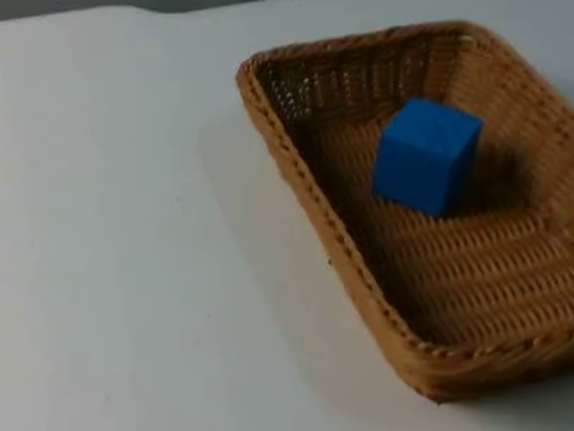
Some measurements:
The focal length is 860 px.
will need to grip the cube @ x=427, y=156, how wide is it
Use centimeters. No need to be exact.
~6 cm.
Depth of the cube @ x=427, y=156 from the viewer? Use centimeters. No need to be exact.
~55 cm.
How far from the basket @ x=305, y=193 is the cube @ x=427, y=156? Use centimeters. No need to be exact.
~9 cm.
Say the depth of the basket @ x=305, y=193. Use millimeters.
~518 mm.
